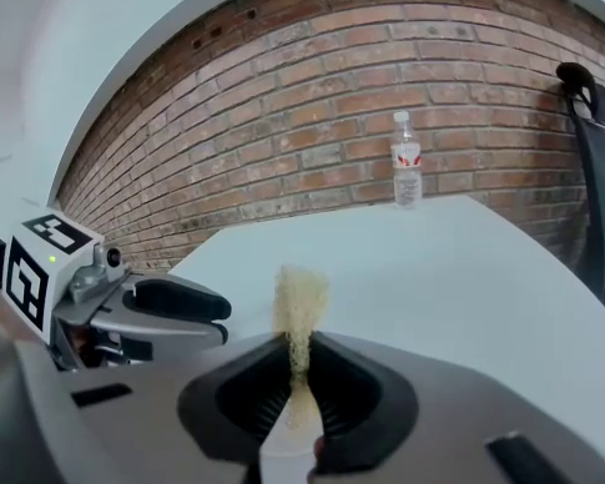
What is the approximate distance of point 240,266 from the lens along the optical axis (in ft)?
1.263

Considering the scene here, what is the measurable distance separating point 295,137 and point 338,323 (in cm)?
47.1

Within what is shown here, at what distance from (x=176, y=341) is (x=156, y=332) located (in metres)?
0.015

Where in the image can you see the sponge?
(301, 295)

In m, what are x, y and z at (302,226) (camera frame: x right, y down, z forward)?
(0.000, -0.042, 0.502)

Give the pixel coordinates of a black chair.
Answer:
(594, 170)

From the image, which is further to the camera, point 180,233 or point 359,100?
point 180,233

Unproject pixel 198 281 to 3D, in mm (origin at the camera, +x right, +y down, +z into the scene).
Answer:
(-219, 84, 365)

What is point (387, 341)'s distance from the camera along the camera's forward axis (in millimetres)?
173

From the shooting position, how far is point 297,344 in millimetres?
97

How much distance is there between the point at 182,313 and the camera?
0.179 meters

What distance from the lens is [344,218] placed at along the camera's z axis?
0.482 m

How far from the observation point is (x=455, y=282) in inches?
8.13

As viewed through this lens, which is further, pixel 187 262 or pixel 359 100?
pixel 187 262

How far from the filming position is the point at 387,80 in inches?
14.10

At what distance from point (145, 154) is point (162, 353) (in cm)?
86.7

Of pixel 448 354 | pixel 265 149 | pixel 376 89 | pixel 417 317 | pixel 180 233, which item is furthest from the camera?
pixel 180 233

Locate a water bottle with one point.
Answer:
(404,175)

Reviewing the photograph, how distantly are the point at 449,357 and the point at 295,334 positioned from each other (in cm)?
15.8

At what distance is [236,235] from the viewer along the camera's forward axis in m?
0.566
